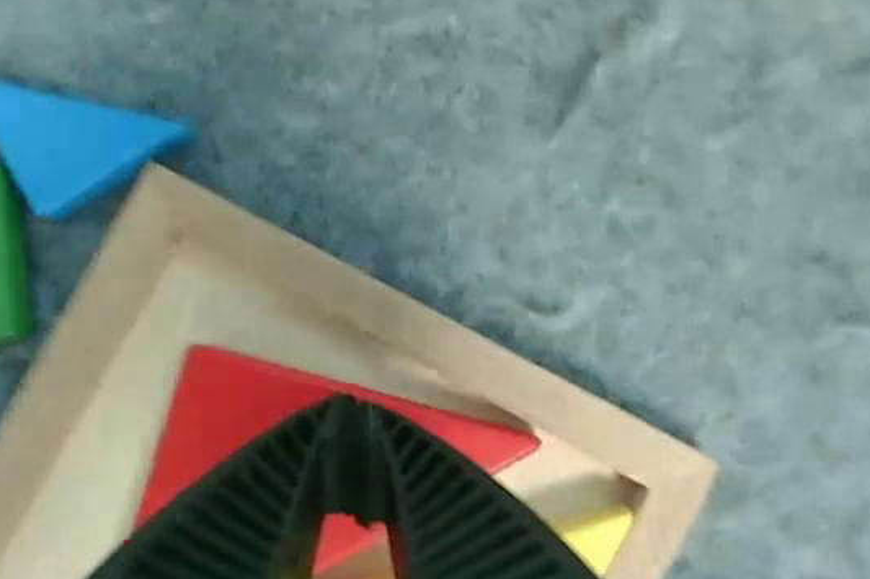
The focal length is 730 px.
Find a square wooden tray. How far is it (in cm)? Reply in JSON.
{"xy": [186, 271], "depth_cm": 14.9}
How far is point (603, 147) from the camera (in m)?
0.15
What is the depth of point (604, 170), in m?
0.15
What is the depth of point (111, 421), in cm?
14.7
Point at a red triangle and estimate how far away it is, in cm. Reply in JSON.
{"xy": [230, 397], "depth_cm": 13.8}
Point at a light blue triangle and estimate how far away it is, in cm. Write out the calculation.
Location: (67, 149)
Opposite edges: (53, 217), (81, 99)
Size in the image = sqrt((81 - 53)**2 + (217 - 99)**2) = 121 px
Real size ~ 2.4 cm
Distance = focal length * real size / size in the image = 730 * 2.4 / 121 = 14.5 cm
